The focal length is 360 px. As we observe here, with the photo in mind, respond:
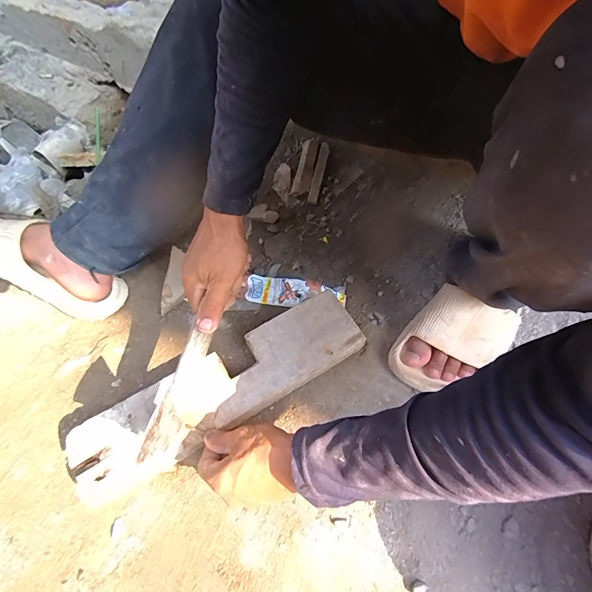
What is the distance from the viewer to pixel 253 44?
0.336 metres

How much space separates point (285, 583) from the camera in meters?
0.407

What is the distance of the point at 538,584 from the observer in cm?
39.9

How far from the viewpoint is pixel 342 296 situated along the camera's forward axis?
0.588 metres

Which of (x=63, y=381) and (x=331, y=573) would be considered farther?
(x=63, y=381)

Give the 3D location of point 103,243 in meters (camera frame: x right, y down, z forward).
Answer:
(-0.286, -0.078, 0.528)

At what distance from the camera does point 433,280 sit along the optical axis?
568 mm

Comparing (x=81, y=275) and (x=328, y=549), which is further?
(x=81, y=275)

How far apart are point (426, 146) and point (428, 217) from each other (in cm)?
17.6

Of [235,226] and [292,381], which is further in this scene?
[292,381]

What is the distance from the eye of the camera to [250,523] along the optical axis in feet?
1.429

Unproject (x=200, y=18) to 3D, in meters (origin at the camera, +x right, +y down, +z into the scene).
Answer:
(-0.111, -0.323, 0.414)

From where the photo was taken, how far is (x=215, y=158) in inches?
15.02

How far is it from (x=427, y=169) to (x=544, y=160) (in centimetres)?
53.7

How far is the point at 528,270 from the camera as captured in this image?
19.1 cm

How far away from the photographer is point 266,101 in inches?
14.53

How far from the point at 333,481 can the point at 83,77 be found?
3.542 ft

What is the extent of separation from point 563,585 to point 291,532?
30.9cm

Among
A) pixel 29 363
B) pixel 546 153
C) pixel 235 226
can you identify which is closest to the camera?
pixel 546 153

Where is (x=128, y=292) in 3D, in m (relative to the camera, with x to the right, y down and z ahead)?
(-0.281, -0.006, 0.597)

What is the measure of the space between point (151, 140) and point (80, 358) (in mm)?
335

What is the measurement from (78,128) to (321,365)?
3.011 ft

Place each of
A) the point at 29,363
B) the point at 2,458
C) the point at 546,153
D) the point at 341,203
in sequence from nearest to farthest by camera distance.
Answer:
the point at 546,153
the point at 2,458
the point at 29,363
the point at 341,203
